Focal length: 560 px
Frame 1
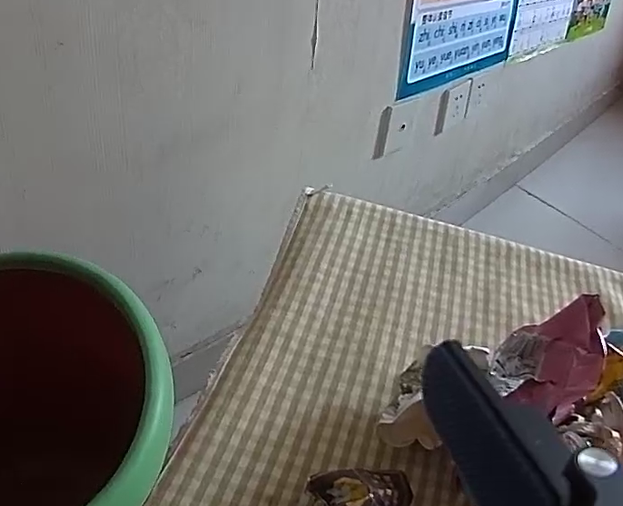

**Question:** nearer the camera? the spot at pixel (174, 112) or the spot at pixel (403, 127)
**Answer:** That would be the spot at pixel (174, 112).

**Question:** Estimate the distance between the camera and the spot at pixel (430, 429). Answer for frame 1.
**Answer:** 12.0 inches.

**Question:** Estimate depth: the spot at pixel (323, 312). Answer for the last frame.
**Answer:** About 16.2 inches from the camera.

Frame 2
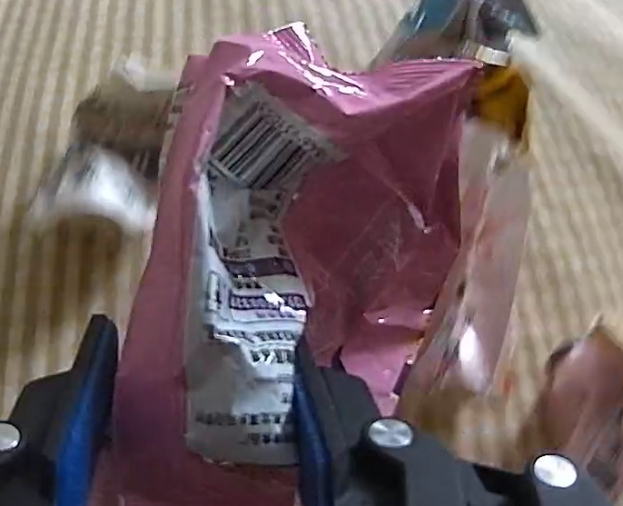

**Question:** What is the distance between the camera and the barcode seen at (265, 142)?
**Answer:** Depth: 4.4 inches.

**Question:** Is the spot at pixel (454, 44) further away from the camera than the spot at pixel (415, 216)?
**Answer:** Yes

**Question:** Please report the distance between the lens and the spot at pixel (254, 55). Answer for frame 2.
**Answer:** Approximately 4.4 inches.

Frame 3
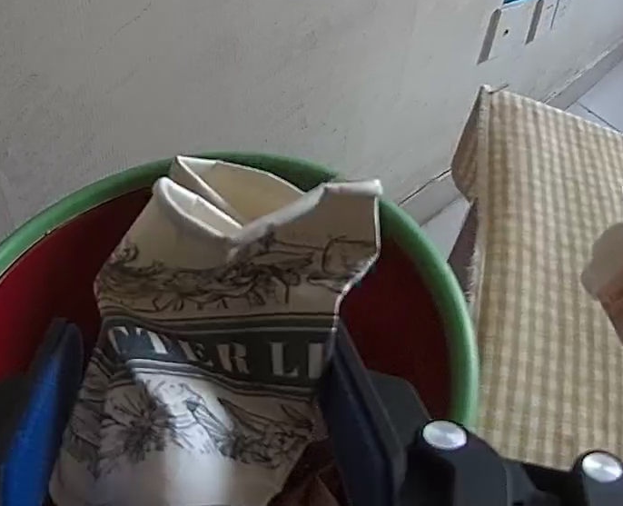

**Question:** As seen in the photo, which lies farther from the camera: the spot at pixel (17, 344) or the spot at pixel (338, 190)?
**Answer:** My answer is the spot at pixel (17, 344).

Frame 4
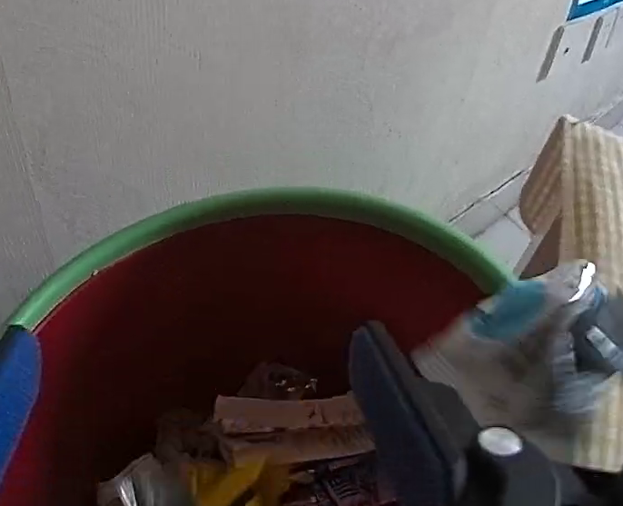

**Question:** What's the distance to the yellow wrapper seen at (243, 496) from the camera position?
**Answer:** It's roughly 11.7 inches from the lens.

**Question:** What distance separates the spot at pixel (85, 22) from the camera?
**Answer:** Approximately 10.4 inches.

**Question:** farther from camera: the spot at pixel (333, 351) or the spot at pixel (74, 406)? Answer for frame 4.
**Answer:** the spot at pixel (333, 351)

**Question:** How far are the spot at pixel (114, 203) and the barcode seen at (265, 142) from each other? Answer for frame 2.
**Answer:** Around 3.4 inches, point to point.

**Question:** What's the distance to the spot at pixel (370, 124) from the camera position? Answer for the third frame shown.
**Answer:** 26.2 inches or so.

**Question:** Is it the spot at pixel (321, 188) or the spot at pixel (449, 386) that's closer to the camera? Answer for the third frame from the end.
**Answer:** The spot at pixel (321, 188) is closer.

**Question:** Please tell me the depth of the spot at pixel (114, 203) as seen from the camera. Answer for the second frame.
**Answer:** Estimated at 6.9 inches.

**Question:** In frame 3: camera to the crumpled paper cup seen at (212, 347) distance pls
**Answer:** Roughly 4.1 inches from the viewpoint.

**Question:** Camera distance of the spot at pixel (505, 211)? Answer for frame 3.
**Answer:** Looks like 13.9 inches.

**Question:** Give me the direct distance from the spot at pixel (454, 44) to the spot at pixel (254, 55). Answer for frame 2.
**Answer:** Approximately 6.5 inches.

